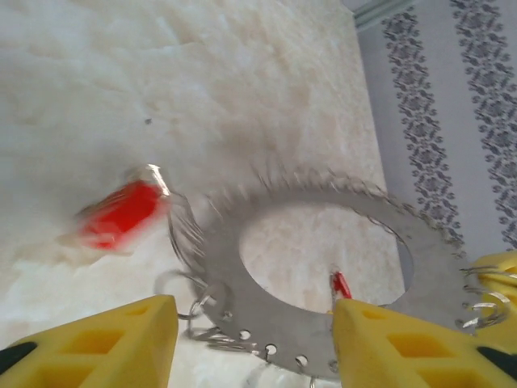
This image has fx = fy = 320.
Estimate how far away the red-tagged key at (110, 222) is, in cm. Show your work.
True span ≈ 5.5 cm
Endpoints: (82, 240), (161, 191)
Apparent span = √((161 − 82)² + (240 − 191)²) = 93 px
Distance = focal length × true span / apparent span = 320 × 5.5 / 93 = 18.9 cm
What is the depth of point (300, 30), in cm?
46.9
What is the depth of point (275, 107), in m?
0.376
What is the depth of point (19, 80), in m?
0.175
